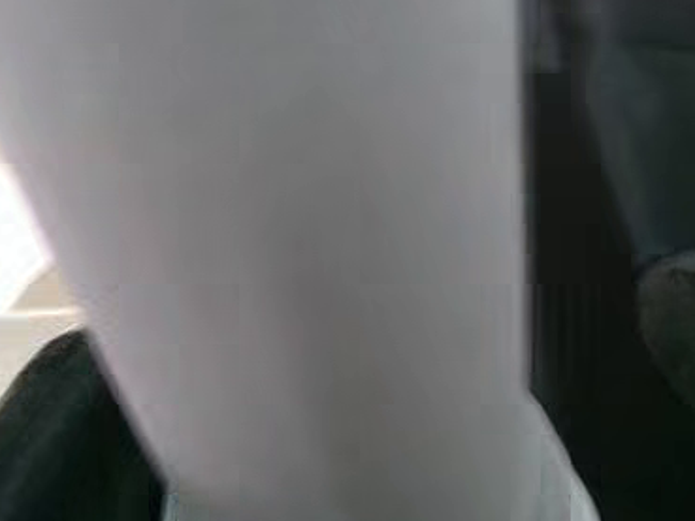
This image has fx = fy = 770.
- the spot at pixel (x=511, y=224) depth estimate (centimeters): 6.3
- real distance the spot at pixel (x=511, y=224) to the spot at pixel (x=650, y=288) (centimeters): 4.4
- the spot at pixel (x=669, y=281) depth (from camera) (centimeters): 9.3
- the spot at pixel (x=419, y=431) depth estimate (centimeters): 6.2
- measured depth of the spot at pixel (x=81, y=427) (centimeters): 6.8
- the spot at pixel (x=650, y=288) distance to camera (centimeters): 9.8
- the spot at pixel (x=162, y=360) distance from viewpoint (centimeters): 6.5
